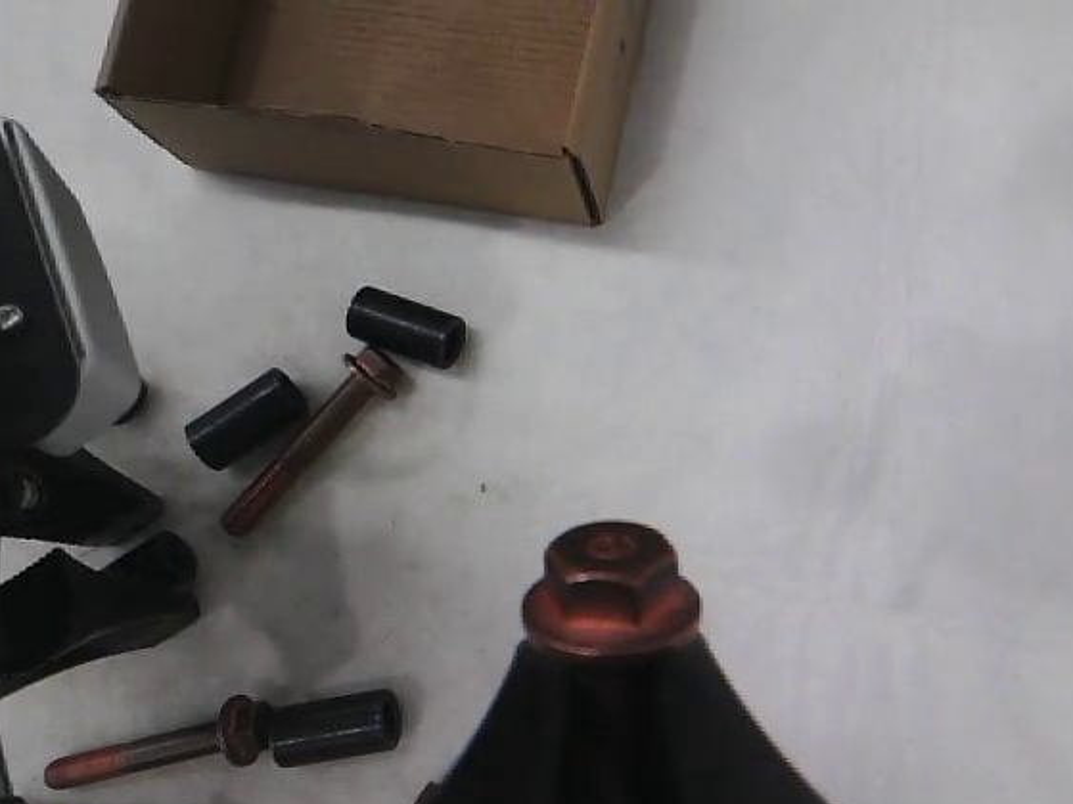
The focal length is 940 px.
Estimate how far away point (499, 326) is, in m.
0.30
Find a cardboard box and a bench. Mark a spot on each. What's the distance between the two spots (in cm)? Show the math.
Cardboard box: pixel (349, 156), depth ≈ 28.2 cm
Bench: pixel (941, 383), depth ≈ 28.0 cm
Gap across the image ≈ 18.8 cm
Depth gap = 28.2 − 28.0 = 0.2 cm
Straight-line distance = √(gap across the image² + depth gap²) = √(18.8² + 0.2²) = 18.8 cm
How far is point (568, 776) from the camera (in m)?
0.09
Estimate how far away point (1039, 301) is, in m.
0.28
